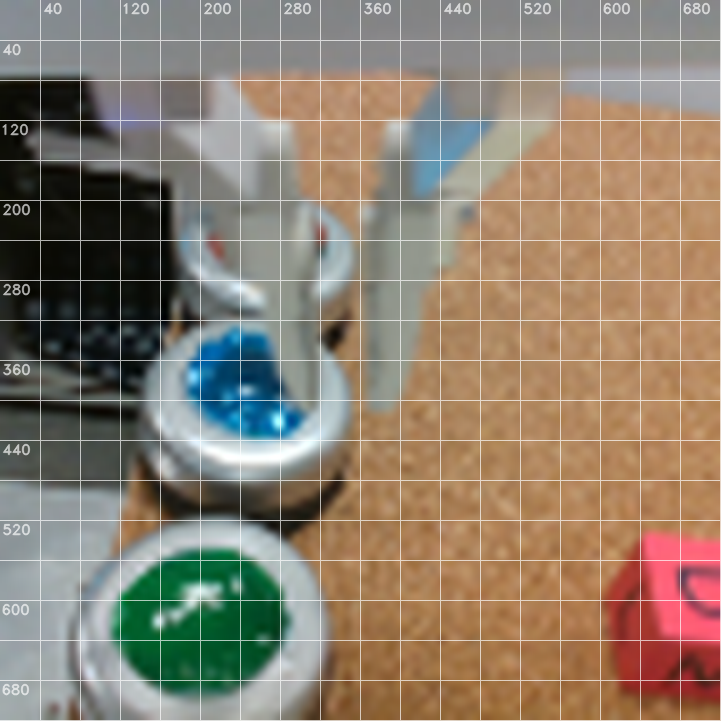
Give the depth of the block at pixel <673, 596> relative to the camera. 263 mm
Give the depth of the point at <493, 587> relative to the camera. 298 mm
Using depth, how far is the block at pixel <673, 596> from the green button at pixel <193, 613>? 137 mm
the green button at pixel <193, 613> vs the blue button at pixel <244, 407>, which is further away the blue button
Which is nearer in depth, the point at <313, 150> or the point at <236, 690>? the point at <236, 690>
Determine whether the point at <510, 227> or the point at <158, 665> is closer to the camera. the point at <158, 665>
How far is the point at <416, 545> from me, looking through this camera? 304 mm
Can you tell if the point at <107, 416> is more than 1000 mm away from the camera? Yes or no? yes
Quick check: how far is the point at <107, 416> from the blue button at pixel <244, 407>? 1353 mm
